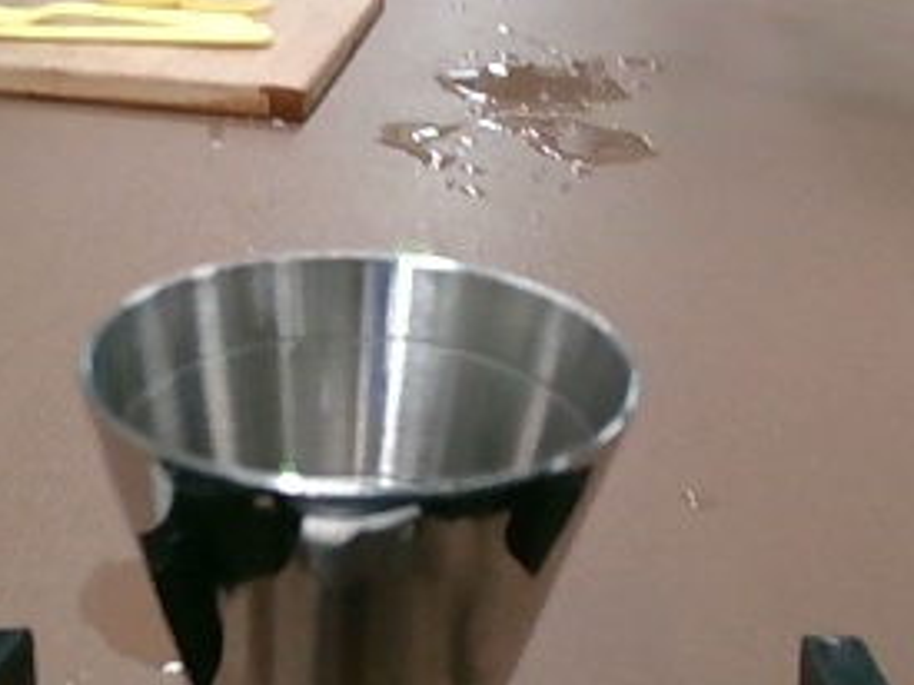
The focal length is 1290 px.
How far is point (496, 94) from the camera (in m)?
0.688
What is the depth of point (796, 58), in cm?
85.6
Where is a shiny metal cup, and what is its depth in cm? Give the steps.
Pixel: (353, 447)
Edge pixels: (111, 474), (517, 657)
Apparent span = √((517 − 111)² + (657 − 474)²) = 445 px
Physical span ≈ 5.3 cm
Depth = focal length × physical span / apparent span = 1290 × 5.3 / 445 = 15.4 cm
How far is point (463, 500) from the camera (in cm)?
13.5
